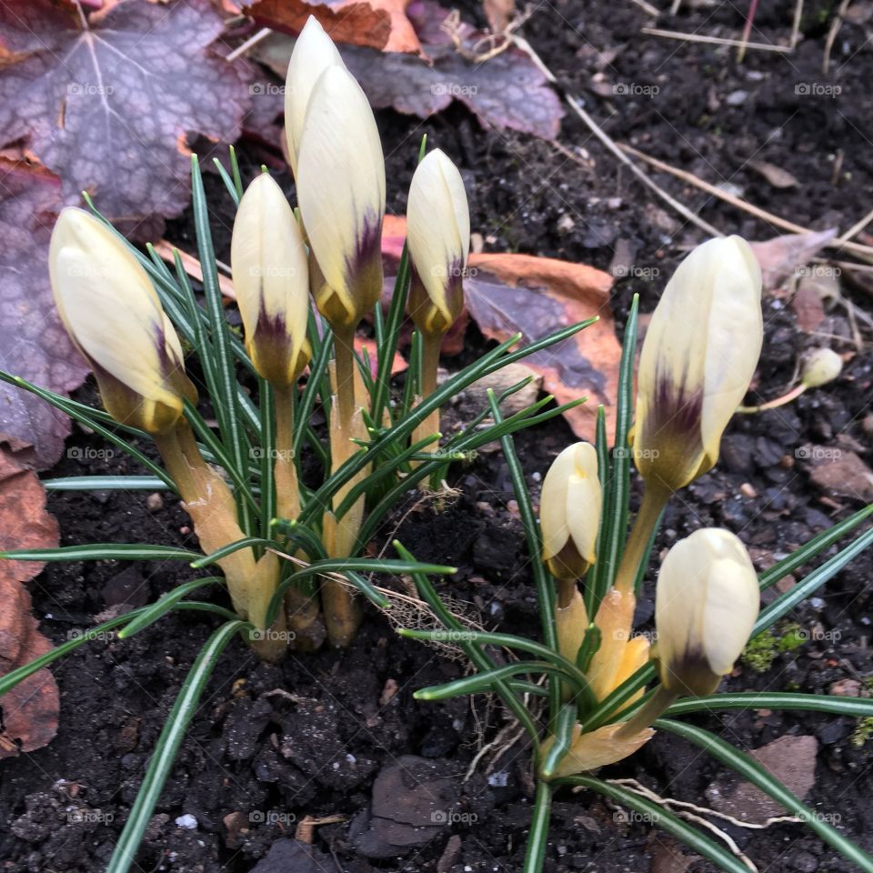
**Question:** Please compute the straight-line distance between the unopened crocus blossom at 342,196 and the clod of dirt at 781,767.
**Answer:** around 0.099 m

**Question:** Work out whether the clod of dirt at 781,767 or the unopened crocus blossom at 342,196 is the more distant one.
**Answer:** the clod of dirt

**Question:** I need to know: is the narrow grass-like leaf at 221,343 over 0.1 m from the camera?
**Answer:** yes

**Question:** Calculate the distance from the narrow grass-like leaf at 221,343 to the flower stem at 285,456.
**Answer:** around 0.018 m

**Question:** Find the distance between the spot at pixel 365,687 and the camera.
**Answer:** around 0.200 m

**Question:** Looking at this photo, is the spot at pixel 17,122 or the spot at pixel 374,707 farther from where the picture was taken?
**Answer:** the spot at pixel 17,122

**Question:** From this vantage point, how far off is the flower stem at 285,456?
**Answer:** around 0.184 m

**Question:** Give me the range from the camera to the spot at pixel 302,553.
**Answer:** around 0.191 m

